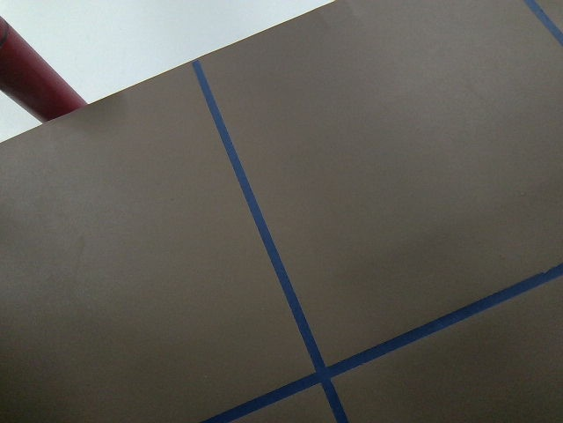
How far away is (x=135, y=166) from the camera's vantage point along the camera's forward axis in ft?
1.573

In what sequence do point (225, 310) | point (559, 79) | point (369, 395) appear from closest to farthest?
point (369, 395) → point (225, 310) → point (559, 79)

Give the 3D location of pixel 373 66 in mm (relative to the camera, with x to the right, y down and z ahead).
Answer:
(108, -174, 485)

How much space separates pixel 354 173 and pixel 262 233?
0.120 meters

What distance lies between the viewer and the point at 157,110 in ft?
1.640

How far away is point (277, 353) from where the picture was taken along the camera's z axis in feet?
1.299

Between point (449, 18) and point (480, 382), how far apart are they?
16.15 inches

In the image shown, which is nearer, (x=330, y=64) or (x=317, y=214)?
(x=317, y=214)

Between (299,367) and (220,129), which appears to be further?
(220,129)

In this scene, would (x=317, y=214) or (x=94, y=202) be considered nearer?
(x=317, y=214)

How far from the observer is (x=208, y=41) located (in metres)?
0.658

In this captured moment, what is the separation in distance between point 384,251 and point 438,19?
0.298 m

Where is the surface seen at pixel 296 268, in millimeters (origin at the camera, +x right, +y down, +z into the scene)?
(15, 56, 420)

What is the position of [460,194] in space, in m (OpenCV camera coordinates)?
(0.185, -0.020, 0.425)

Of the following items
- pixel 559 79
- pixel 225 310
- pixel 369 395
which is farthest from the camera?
pixel 559 79

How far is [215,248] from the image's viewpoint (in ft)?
1.433

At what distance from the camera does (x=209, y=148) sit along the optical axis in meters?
0.476

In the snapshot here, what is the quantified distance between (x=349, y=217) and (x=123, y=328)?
0.855 ft

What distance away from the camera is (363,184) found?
1.445 ft

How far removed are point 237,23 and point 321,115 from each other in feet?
0.970

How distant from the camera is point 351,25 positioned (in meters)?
0.507

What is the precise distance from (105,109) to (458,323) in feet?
1.536

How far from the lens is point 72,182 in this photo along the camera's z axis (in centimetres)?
48.2
